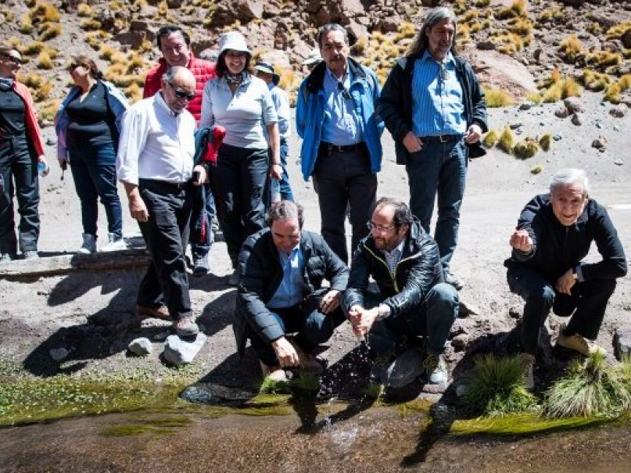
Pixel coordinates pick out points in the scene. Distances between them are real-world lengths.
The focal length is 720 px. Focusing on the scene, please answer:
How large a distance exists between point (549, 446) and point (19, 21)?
28083 mm

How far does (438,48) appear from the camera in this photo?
16.3 ft

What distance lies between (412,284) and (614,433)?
54.2 inches

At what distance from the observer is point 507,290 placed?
5676mm

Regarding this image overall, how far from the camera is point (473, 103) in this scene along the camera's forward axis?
5202 millimetres

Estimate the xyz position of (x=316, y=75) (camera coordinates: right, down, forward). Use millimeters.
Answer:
(6, -1179, 5243)

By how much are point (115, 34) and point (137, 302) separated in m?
23.5

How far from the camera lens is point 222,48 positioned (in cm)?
525

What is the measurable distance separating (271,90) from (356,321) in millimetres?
3428

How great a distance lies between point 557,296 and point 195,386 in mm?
2529

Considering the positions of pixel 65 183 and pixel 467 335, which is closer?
pixel 467 335

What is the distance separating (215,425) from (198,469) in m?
0.52

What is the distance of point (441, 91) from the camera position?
5.00 meters

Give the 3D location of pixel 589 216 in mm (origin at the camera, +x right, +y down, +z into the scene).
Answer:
(1678, -125, 4412)

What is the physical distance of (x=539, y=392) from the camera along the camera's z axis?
4.46m

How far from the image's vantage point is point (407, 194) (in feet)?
42.5

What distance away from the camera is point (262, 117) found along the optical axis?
18.2ft

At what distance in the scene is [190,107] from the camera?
5.85m

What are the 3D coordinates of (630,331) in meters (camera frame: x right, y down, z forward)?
(2.16, 0.65, 4.93)

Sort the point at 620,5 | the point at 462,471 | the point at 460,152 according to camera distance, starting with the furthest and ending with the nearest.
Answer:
the point at 620,5 → the point at 460,152 → the point at 462,471

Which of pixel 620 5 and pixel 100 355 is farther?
pixel 620 5

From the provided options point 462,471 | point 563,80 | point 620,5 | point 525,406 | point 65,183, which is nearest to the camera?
point 462,471
